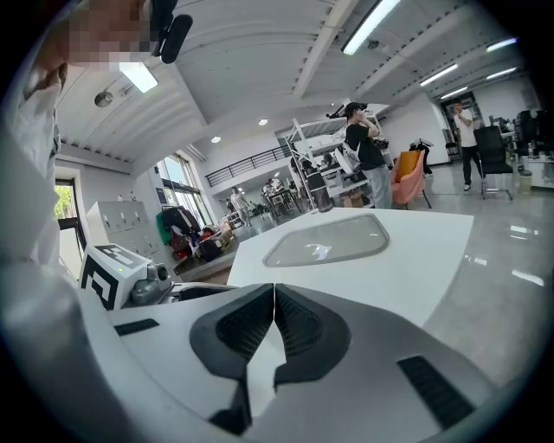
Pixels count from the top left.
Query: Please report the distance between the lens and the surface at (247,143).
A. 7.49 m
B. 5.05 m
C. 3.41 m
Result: B. 5.05 m
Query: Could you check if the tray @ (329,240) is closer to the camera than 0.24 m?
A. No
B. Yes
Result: A. No
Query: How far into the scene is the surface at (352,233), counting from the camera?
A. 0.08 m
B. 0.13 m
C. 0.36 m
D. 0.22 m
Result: C. 0.36 m
